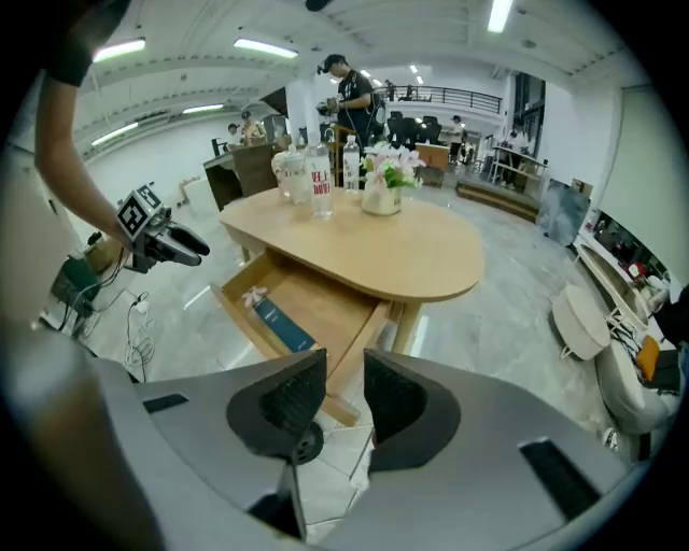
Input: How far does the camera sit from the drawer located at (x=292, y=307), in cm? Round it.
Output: 34 centimeters
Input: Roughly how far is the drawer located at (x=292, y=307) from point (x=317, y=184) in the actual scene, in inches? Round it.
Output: 12 inches
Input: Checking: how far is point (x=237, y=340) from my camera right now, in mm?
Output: 626 millimeters
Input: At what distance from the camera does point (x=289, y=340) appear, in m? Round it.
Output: 0.26 meters
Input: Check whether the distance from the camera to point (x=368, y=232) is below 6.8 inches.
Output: No
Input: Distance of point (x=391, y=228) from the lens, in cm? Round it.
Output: 38 centimeters
